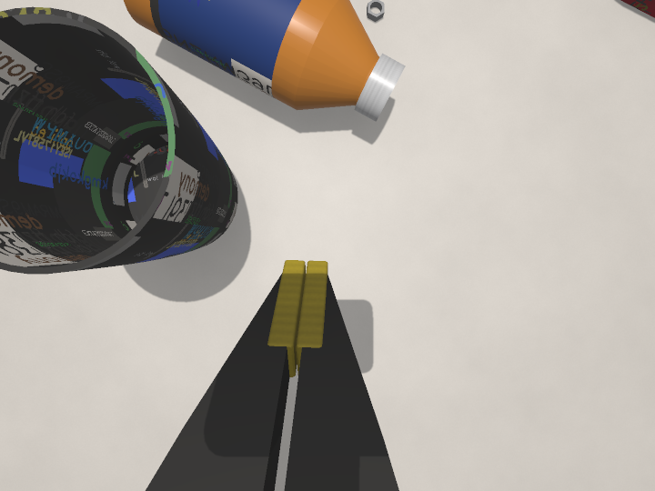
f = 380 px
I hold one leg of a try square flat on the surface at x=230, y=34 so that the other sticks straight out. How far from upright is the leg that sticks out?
45 deg

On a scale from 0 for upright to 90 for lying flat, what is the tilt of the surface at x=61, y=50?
0 deg

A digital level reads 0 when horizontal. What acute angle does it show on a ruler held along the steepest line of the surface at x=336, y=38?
32 deg

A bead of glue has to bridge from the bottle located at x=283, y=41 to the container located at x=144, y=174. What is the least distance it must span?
1.4 in

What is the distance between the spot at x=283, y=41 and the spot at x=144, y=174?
4.3 in

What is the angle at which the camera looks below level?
87 deg

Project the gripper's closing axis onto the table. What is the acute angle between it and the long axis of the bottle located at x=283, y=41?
26 deg

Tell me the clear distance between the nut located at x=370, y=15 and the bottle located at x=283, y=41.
1.0 in

